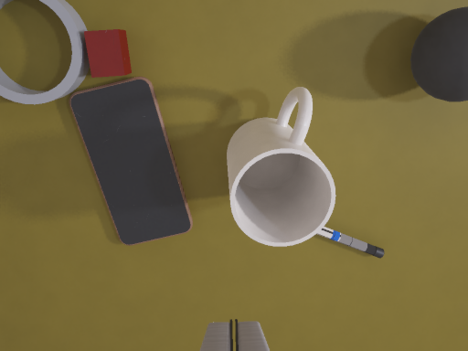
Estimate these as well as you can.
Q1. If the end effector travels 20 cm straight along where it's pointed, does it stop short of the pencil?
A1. Yes.

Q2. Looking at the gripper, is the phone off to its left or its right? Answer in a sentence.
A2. For alignment with the phone, the direction of travel is left.

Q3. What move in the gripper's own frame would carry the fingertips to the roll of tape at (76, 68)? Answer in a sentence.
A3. In the tool frame, the roll of tape is offset from the fingertips by 12.4 cm left, 6.4 cm up and 23.9 cm forward.

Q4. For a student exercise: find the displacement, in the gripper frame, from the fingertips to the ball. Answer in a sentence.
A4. The displacement from the fingertips to the ball in the end-effector frame is 15.9 cm right, 7.3 cm up and 20.8 cm forward.

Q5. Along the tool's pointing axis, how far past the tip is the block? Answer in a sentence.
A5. In the pointing direction, the distance still to close between the jaws and the block is 23.6 cm.

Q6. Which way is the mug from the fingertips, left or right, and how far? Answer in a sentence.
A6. Relative to the jaws, the side-to-side position of the mug is 4.8 cm right.

